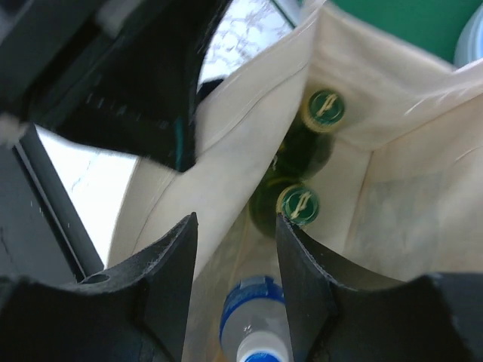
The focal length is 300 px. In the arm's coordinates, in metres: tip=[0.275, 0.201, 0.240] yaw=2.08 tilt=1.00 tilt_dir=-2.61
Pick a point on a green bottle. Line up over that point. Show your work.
Green bottle: pixel (304, 152)
Going straight down, the gripper lands at: (242, 223)
Error right in the picture ≈ 0.056 m
Error up in the picture ≈ 0.061 m
Picture right, in the arm's axes = (cos(yaw), sin(yaw)) = (cos(2.08), sin(2.08)) = (-0.487, 0.873)
Picture up, in the arm's axes = (-sin(yaw), cos(yaw)) = (-0.873, -0.487)
Move = error right * picture right + error up * picture up = 0.056 * (-0.487, 0.873) + 0.061 * (-0.873, -0.487) = (-0.081, 0.019) m
Target = tip + move = (0.275, 0.201) + (-0.081, 0.019) = (0.194, 0.220) m
Length of the move = sqrt((-0.081)^2 + 0.019^2) = 0.083 m
Lined up before the move (within 0.02 m)? 0.083 >= 0.02, so no
